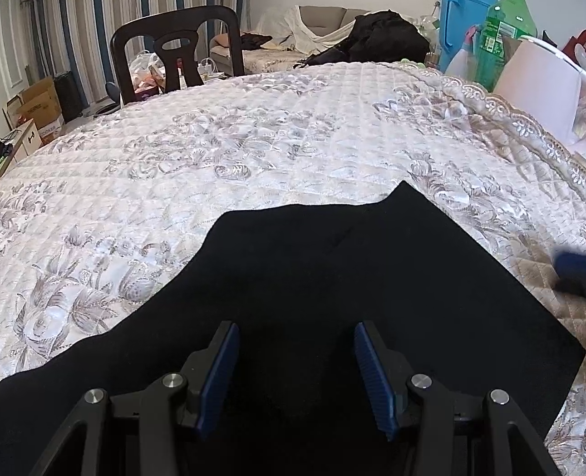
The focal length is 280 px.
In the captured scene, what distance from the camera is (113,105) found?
1.586 meters

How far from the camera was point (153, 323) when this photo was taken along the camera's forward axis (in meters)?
0.124

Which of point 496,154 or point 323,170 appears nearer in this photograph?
point 323,170

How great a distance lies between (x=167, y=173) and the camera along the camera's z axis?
0.786 ft

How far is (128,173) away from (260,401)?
244 millimetres

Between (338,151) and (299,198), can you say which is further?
(338,151)

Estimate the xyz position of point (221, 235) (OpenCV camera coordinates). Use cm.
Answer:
(-4.3, -0.2, 16.4)

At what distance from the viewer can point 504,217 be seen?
21.7cm

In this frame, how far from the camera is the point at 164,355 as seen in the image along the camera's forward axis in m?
0.112

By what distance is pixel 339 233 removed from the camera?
168 mm

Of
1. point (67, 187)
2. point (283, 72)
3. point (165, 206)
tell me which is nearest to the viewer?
point (165, 206)

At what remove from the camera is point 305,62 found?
5.322ft

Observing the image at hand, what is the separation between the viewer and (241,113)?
0.331 metres

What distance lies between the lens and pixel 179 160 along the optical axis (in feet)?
0.832

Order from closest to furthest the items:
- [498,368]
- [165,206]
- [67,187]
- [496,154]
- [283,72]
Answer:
1. [498,368]
2. [165,206]
3. [67,187]
4. [496,154]
5. [283,72]

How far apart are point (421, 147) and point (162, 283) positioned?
0.297m

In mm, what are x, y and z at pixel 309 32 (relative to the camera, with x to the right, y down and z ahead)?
(144, -1888, 2056)

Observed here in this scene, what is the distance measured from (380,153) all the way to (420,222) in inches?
4.70

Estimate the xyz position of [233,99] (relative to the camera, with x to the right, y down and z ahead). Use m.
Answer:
(-0.087, -0.206, 0.372)

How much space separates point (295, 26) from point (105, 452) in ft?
9.973

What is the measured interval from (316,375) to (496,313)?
11.8cm

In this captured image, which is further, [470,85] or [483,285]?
[470,85]

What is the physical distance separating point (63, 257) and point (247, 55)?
2.599 meters
